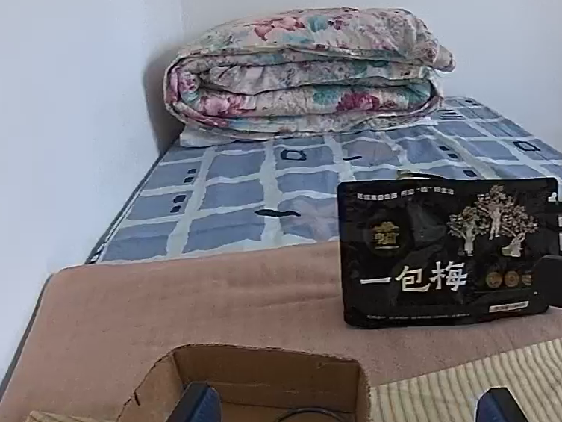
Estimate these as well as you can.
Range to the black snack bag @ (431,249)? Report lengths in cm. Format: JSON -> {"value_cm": 46.2}
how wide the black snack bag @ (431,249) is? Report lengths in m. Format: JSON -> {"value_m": 0.150}
